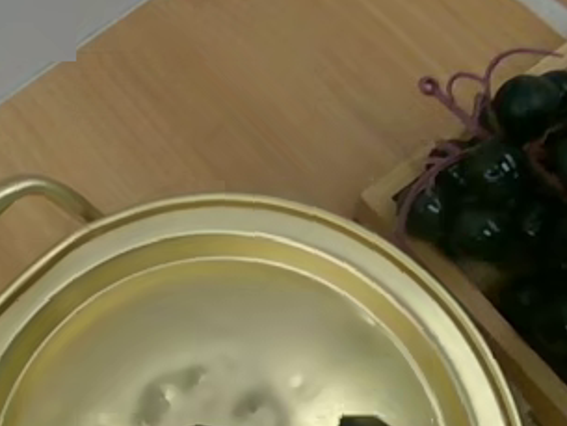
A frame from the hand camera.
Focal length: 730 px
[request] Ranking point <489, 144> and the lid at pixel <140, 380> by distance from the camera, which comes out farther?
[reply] Point <489, 144>
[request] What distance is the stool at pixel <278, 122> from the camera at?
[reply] No stool in view, so I can't say.
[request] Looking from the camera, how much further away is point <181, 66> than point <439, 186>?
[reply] ~0.074 m
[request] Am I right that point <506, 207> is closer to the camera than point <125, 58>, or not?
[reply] Yes
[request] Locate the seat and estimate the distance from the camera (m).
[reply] No seat in view, so I can't say.
